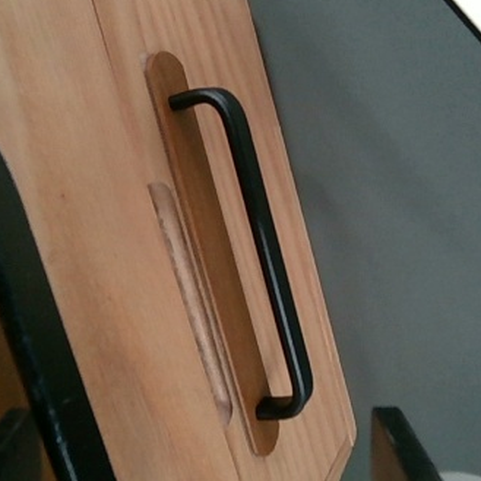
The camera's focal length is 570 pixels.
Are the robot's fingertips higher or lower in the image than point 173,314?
In the image, the robot's fingertips appear lower than point 173,314.

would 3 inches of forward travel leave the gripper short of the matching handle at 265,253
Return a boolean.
True

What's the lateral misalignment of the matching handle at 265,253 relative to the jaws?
I'd say 24 millimetres to the right.

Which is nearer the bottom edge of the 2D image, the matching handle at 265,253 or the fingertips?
The fingertips are nearer the bottom of the 2D image than the matching handle at 265,253.

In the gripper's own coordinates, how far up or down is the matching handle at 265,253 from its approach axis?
It's 24 millimetres up.

